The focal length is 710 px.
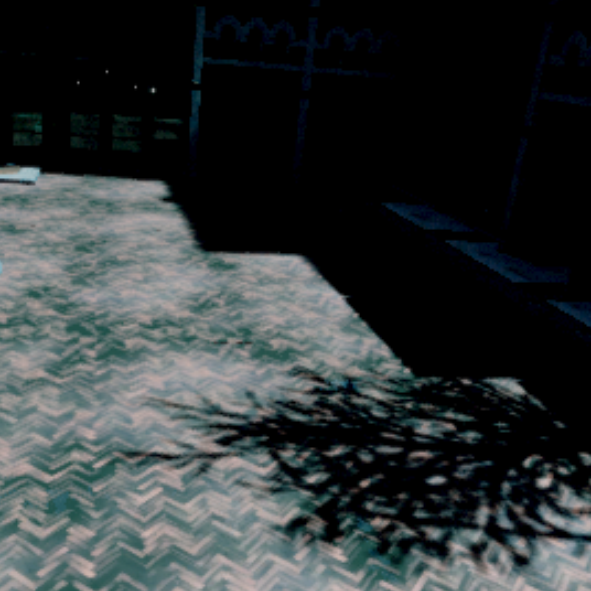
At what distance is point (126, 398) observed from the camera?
9810mm

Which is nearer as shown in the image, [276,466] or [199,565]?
[199,565]

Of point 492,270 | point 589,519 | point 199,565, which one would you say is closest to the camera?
point 199,565

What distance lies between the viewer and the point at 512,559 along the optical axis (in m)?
7.56

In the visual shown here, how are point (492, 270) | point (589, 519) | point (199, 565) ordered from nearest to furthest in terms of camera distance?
point (199, 565)
point (589, 519)
point (492, 270)

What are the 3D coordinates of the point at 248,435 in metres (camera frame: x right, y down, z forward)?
(-0.66, 1.87, 9.26)

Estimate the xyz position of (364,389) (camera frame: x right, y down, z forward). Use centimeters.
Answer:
(103, 147, 1101)

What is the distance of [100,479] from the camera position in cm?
791

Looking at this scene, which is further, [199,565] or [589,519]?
[589,519]

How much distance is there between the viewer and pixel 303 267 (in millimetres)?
16939

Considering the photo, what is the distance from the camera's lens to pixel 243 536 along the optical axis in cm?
730

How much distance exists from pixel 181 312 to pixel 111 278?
230cm

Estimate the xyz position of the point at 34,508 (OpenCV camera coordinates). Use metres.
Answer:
(-2.80, 2.28, 7.28)

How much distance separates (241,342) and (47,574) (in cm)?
619

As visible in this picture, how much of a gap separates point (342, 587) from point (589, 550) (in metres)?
2.93

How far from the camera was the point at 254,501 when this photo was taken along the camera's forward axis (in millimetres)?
7904

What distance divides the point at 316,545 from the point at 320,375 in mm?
4171

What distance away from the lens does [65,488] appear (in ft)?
25.2

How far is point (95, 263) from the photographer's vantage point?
15508mm

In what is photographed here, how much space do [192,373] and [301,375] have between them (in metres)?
1.71

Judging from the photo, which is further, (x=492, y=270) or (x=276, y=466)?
(x=492, y=270)

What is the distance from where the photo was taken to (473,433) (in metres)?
10.1

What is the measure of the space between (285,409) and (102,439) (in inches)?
105
